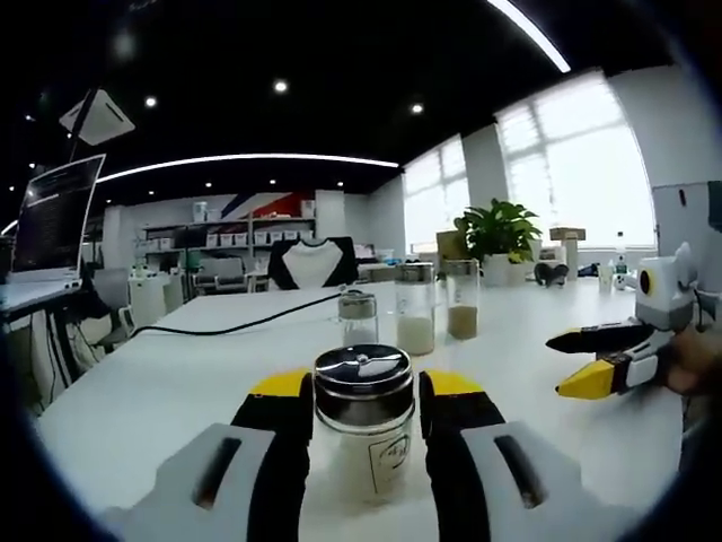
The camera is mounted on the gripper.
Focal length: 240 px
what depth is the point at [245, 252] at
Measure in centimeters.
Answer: 448.2 centimeters
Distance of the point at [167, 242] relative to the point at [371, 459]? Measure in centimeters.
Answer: 537.4 centimeters
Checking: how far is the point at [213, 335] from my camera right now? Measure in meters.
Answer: 0.362 meters
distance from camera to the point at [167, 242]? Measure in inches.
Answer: 138.1 inches
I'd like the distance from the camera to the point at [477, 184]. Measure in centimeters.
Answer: 271.8 centimeters
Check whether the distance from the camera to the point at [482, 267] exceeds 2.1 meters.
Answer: no
